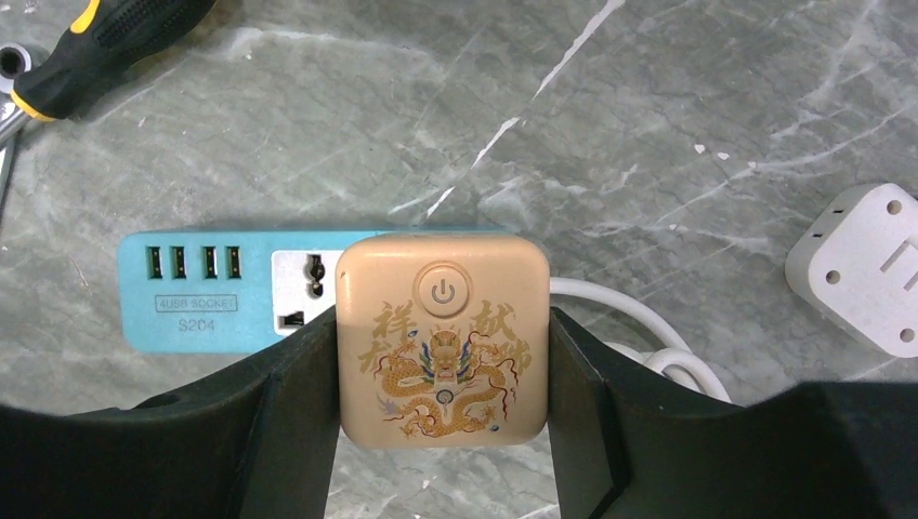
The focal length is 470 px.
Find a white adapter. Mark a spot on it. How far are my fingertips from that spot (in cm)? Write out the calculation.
Where the fingertips would meet: at (449, 316), depth ≈ 14.9 cm
White adapter: at (852, 260), depth ≈ 19.0 cm
Ahead = object depth − fingertip depth = 19.0 − 14.9 = 4.1 cm
Right of the fingertips ≈ 16.3 cm
Down from the fingertips ≈ -1.8 cm
Straight-line distance = √(ahead² + right² + down²) = √(4.1² + 16.3² + (-1.8)²) = 16.9 cm
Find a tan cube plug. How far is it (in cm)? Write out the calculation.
Pixel: (441, 296)
Edge pixels: (442, 234), (442, 446)
Apparent span = 446 − 234 = 212 px
Real span ≈ 5.6 cm
Depth = focal length × real span ÷ apparent span = 470 × 5.6 ÷ 212 = 12.4 cm
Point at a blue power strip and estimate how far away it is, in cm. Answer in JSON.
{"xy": [193, 273], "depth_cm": 18.6}
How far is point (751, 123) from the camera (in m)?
0.201
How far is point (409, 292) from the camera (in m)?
0.120
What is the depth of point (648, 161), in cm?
20.4
